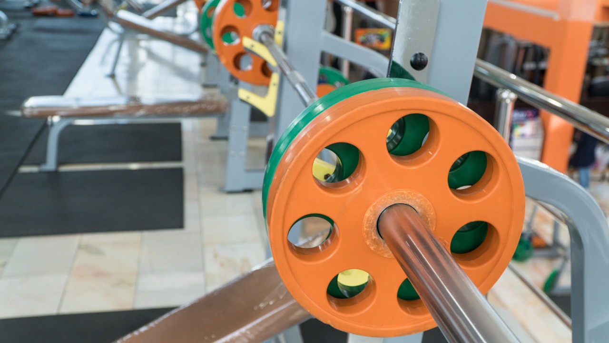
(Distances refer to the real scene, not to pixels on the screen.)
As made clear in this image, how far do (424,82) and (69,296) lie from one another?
85.6 inches

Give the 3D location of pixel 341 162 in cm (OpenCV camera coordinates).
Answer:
(5, -1, 67)

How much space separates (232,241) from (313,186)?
96.2 inches

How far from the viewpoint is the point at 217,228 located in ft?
10.0

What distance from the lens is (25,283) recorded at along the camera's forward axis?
2.46 meters

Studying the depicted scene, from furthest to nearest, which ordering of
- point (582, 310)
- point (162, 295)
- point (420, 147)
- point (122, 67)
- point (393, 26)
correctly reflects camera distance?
point (122, 67) → point (162, 295) → point (393, 26) → point (582, 310) → point (420, 147)

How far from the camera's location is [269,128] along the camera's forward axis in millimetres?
2029

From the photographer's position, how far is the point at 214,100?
3.66 metres

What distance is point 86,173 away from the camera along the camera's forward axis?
354 cm

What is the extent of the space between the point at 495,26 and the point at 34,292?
7.17m

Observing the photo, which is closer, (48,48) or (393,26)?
(393,26)

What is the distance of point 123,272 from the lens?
258cm

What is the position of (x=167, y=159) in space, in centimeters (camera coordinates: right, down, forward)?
(-103, -9, 388)

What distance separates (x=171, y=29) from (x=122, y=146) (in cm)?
455

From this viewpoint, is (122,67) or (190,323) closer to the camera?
(190,323)

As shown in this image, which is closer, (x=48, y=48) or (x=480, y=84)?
(x=48, y=48)

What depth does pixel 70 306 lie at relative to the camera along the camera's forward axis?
2312 mm

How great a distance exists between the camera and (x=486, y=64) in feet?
5.48

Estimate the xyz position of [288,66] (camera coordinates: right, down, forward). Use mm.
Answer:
(-45, -293, 1442)

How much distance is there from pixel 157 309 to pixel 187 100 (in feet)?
5.65

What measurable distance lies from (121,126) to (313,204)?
4.20m

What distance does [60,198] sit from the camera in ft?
10.5

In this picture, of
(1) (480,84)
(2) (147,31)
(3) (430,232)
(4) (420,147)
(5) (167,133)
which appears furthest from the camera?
(1) (480,84)
